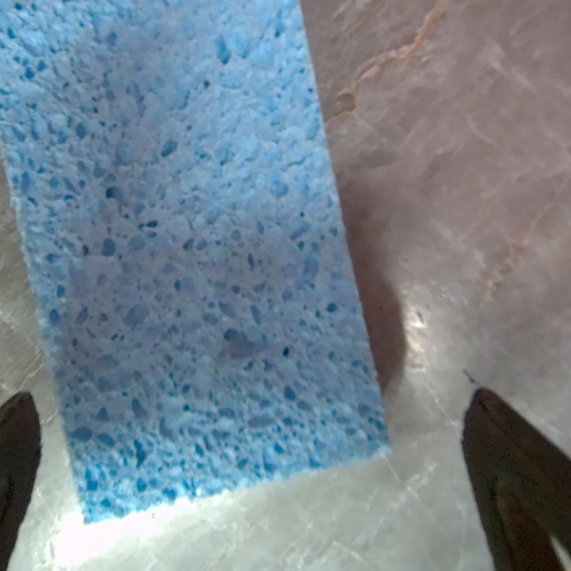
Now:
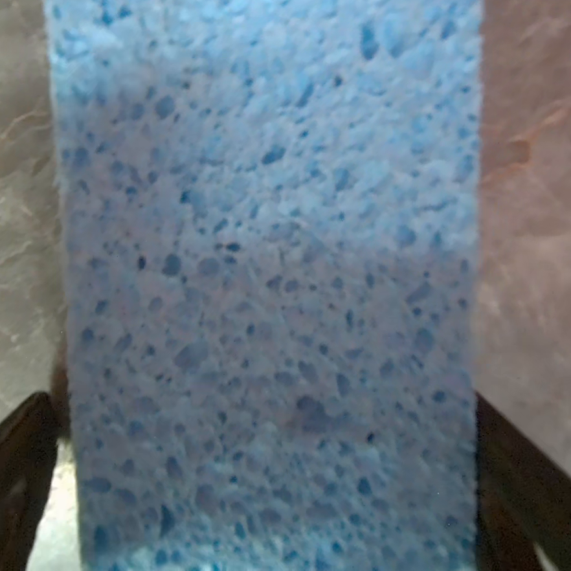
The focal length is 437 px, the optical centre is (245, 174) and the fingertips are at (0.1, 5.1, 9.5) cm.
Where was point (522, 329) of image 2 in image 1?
[370, 245]
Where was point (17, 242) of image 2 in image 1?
out of view
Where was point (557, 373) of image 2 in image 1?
[403, 278]
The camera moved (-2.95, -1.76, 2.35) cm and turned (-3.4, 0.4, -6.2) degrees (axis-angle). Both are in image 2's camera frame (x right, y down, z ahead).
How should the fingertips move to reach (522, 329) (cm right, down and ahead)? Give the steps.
In image 1: (370, 245)
Lens distortion: small
Corrected for the turn = (370, 245) rotated by (3.4, -0.4, 6.2) degrees = (359, 231)
Shift in x = 359 − 522 = -163 px
Pixels from centre = 359 − 245 = 114 px
Depth = (focal length × move right − pixels from centre × move ahead) / shift = (437 × (-2.95) − 114 × 2.35) / (-163) = (-1289.15 − 267.9) / (-163) = -1557.05 / (-163) = 9.6 cm
Right of the camera ≈ 6.1 cm
Down from the camera ≈ 3.2 cm
Offset = (right, down, depth) − fingertips = (6.1, 3.2, 9.6) − (0.1, 5.1, 9.5) = (6.0, -1.9, 0.1) cm
Between the fingers? no
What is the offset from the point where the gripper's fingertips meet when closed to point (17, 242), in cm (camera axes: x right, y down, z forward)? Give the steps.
In image 1: out of view, so can't triangulate
Depth ≈ 9.5 cm
Right of the camera = (x − centre x) × depth / focal length = (17 − 245) × 9.5 / 437 = -5.0 cm
Down from the camera = (y − centre y) × depth / focal length = (242 − 174) × 9.5 / 437 = 1.5 cm
Offset = (right, down, depth) − fingertips = (-5.0, 1.5, 9.5) − (0.1, 5.1, 9.5) = (-5.1, -3.6, 0.0) cm
Between the fingers? no
